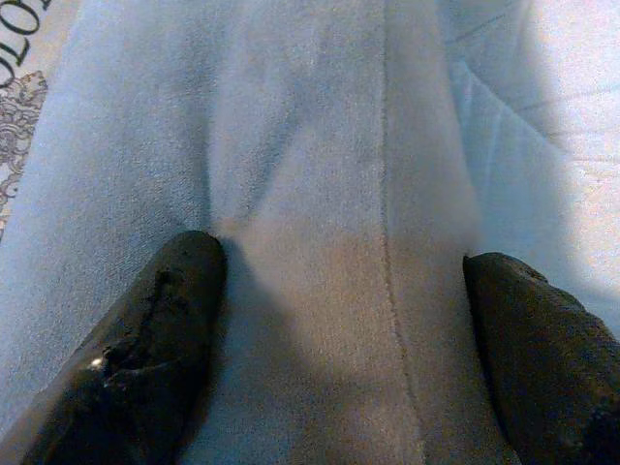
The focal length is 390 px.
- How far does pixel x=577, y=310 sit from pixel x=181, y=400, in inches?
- I'd say 2.8 inches.
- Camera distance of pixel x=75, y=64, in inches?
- Roughly 4.6 inches from the viewpoint.
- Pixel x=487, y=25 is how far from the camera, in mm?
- Close to 166 millimetres.
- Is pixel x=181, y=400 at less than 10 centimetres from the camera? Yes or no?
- yes
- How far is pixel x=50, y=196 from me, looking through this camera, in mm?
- Its depth is about 104 millimetres.
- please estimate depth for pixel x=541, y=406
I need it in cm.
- Close to 6.7 centimetres.
